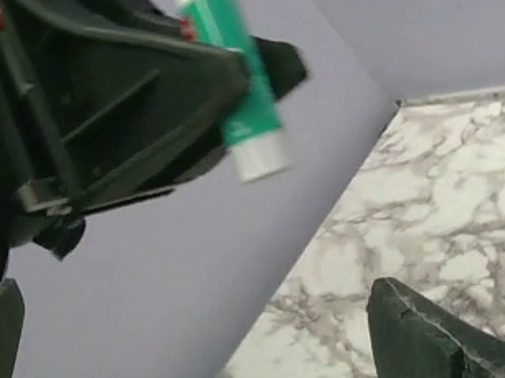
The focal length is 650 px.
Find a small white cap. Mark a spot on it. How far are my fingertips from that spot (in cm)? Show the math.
Where the fingertips would meet: pixel (192, 296), depth ~ 14.9 cm
Small white cap: pixel (263, 155), depth ~ 19.6 cm
Ahead = object depth - fingertip depth = 19.6 - 14.9 = 4.7 cm
Right of the fingertips ~ 1.9 cm
Down from the fingertips ~ -3.6 cm
Total distance = sqrt(ahead**2 + right**2 + down**2) = sqrt(4.7**2 + 1.9**2 + (-3.6)**2) = 6.2 cm
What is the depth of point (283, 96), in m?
0.21
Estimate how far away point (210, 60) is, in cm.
19.2
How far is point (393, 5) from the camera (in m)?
0.86
